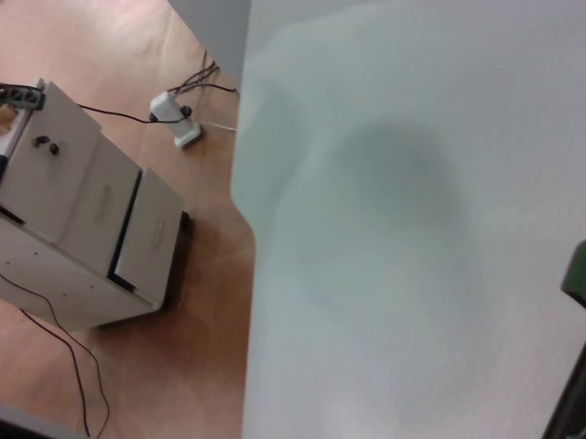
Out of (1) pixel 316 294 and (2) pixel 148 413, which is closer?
(1) pixel 316 294

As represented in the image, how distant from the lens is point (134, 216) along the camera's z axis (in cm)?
138.1

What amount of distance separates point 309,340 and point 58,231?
101.6 centimetres

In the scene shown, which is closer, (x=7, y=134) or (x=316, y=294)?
(x=316, y=294)

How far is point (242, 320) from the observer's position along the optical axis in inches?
51.33

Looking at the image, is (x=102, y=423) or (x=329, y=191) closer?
(x=329, y=191)

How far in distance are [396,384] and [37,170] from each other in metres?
1.095

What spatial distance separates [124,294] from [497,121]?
3.762 feet

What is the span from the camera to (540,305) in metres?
0.231

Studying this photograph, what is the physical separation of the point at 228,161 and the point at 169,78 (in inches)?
25.28

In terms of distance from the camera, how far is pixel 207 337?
52.20 inches

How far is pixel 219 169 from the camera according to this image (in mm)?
1674

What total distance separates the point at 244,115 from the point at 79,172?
965 mm

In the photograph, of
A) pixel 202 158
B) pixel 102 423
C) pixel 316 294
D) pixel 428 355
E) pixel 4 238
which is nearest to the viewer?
pixel 428 355

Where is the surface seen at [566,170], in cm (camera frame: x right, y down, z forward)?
(12.5, -2.4, 26.1)

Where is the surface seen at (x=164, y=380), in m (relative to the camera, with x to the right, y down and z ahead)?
(-0.319, 0.377, 1.320)

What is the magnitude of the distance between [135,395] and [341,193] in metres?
1.183

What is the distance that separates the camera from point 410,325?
25.2 cm

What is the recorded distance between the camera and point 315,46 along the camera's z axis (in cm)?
41.7

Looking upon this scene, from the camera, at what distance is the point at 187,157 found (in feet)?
5.853

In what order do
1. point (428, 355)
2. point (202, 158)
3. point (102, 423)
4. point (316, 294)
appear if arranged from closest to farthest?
point (428, 355) < point (316, 294) < point (102, 423) < point (202, 158)

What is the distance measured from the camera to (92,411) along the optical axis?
4.517ft

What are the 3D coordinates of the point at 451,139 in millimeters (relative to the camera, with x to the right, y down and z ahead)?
(83, -45, 304)
